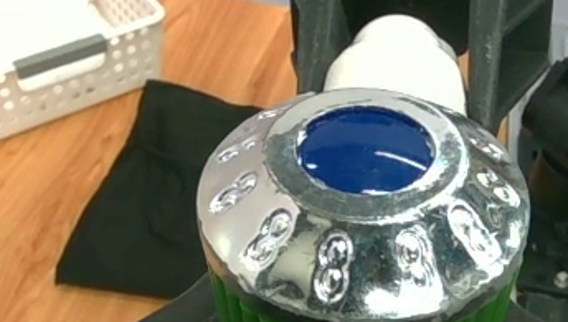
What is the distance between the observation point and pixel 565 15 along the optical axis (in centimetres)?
83.7

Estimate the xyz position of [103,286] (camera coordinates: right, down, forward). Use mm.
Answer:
(-135, 95, 554)

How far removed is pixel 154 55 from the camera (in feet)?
2.300

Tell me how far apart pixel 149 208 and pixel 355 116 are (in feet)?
1.756

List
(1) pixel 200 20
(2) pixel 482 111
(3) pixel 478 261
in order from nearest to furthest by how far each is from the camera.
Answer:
(3) pixel 478 261 < (2) pixel 482 111 < (1) pixel 200 20

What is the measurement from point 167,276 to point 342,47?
1.285ft

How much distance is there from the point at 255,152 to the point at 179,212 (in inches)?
20.64

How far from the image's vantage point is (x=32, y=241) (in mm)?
589

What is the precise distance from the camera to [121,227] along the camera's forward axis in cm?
58.4

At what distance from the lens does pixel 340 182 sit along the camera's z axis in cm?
7.4

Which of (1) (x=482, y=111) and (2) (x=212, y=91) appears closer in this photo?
(1) (x=482, y=111)

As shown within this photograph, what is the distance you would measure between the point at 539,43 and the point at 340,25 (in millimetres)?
68

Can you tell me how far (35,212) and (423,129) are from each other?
57.9 cm

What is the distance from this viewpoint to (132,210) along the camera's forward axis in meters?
0.599

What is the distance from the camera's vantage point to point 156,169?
0.624 meters

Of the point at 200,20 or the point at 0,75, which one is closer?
the point at 0,75

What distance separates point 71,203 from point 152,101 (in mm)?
118

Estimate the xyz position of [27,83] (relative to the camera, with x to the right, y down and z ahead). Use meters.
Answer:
(-0.218, -0.066, 0.637)

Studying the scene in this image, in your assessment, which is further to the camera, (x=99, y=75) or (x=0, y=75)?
(x=99, y=75)

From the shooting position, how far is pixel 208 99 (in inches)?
26.76

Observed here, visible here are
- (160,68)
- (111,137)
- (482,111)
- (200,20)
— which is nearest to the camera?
(482,111)

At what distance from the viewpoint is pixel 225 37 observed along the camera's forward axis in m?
0.794

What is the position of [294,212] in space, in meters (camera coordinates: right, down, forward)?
(0.001, 0.005, 0.071)
